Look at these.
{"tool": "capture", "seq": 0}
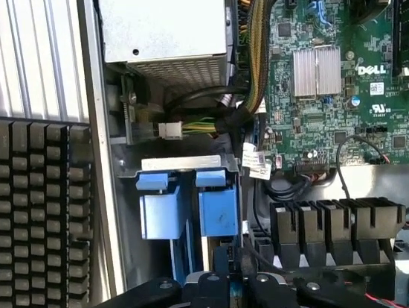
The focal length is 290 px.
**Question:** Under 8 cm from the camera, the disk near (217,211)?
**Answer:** nope

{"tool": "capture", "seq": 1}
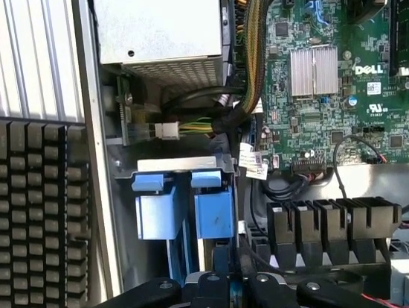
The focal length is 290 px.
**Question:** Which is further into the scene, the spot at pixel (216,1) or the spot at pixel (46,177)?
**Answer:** the spot at pixel (46,177)

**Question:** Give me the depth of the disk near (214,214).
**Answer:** approx. 16.7 cm

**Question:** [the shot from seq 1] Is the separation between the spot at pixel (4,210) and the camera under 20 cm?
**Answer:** nope

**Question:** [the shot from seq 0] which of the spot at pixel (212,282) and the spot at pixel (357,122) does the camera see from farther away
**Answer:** the spot at pixel (357,122)

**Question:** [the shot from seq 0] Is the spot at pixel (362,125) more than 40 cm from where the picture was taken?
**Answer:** nope

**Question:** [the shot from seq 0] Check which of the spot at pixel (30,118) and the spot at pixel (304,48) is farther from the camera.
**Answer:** the spot at pixel (30,118)

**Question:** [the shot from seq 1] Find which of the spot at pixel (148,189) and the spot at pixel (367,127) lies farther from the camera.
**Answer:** the spot at pixel (367,127)

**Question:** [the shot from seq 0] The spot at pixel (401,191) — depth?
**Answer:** approx. 30.4 cm

